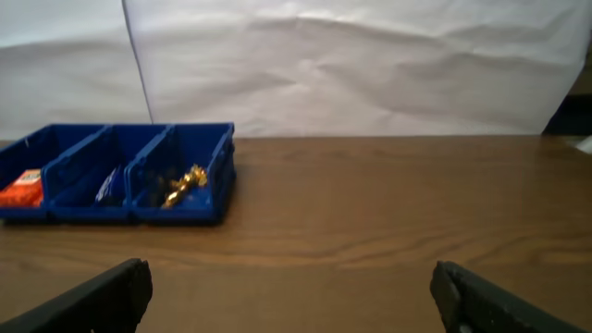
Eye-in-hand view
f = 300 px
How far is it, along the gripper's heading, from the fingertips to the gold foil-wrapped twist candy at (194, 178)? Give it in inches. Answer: 12.8 inches
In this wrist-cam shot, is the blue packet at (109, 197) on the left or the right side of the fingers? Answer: left
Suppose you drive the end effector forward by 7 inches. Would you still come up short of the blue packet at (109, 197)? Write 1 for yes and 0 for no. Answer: 1
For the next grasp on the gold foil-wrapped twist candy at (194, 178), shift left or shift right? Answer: left
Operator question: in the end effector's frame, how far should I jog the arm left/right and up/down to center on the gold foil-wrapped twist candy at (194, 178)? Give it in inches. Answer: left: 6.3 inches, down: 6.3 inches
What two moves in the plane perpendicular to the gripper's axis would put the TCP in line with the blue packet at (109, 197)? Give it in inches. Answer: left: 9.8 inches, down: 5.8 inches
